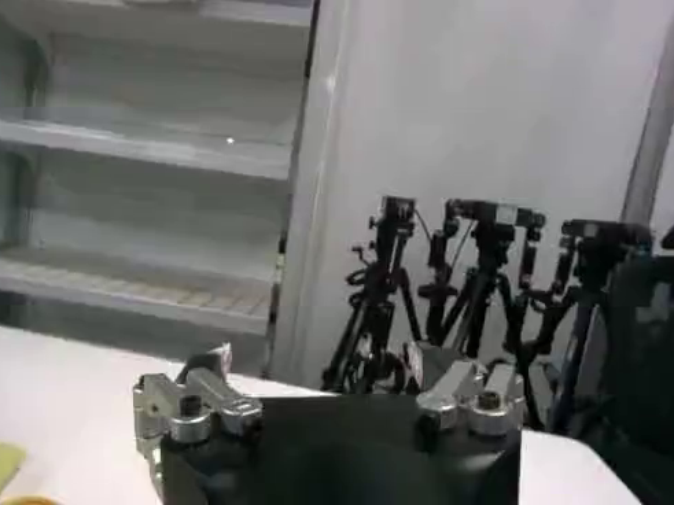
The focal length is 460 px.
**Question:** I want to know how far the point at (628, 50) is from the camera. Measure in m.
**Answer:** 1.521 m

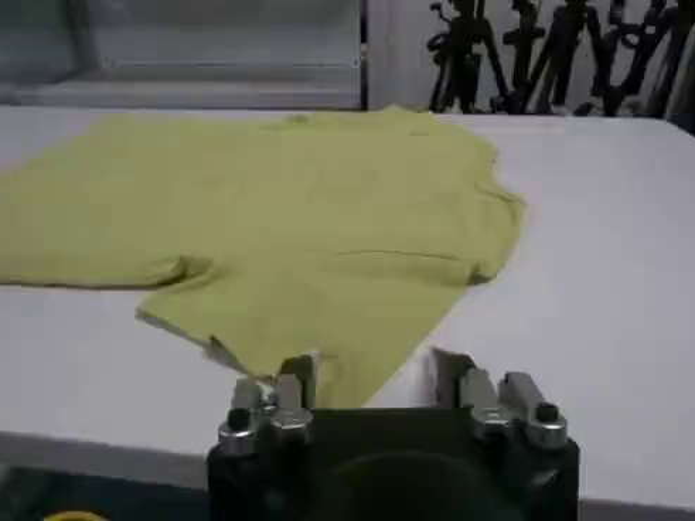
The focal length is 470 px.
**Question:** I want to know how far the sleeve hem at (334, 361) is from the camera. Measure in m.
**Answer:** 0.235 m

